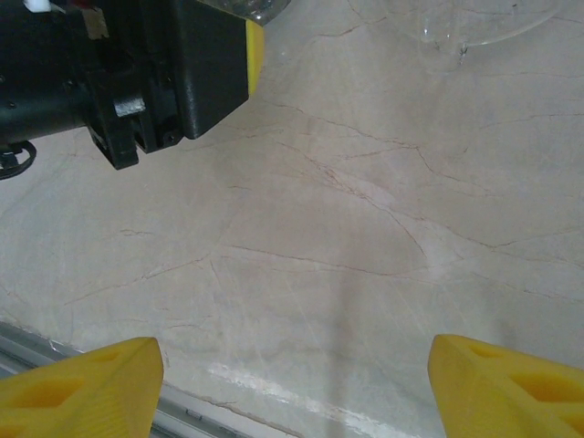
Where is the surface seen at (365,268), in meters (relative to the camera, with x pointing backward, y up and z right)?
(-0.189, -0.025, 0.041)

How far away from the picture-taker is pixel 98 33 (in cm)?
12.6

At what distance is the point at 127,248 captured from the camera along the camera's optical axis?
0.26 metres

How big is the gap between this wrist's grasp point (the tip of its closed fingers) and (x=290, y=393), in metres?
0.12

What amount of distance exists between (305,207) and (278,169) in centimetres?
3.1

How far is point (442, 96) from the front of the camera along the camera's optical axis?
189 millimetres

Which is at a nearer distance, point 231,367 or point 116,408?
point 116,408

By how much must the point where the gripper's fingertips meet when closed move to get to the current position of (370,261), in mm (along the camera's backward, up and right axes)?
(-95, 14, 42)

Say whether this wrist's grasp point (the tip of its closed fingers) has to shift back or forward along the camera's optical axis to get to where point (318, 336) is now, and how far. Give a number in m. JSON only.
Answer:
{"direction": "forward", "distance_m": 0.099}

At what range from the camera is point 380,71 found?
0.21 metres

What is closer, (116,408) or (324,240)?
(116,408)

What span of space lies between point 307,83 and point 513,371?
0.642 feet

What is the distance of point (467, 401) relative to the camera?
0.07m

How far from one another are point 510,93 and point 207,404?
0.24m

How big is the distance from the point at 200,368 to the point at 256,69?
173 millimetres

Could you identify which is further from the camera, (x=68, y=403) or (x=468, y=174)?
(x=468, y=174)

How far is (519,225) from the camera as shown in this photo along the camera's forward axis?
16.3 cm

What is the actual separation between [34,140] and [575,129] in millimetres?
411

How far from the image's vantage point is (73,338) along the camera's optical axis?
0.27 metres

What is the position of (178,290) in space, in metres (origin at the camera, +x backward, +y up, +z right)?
(-0.235, -0.046, -0.072)

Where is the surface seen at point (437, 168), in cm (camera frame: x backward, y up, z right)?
(-18.3, 2.7, 7.7)

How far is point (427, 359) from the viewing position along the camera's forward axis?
0.553ft

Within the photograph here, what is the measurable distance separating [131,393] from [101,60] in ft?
0.41

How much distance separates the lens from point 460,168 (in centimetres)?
17.8

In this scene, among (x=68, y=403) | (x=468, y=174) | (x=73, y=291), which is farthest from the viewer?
(x=73, y=291)

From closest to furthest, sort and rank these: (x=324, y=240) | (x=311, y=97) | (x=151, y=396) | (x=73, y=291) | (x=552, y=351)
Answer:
(x=151, y=396) → (x=552, y=351) → (x=324, y=240) → (x=311, y=97) → (x=73, y=291)

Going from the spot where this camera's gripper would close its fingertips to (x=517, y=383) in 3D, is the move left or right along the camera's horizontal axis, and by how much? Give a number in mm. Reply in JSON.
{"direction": "right", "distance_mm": 43}
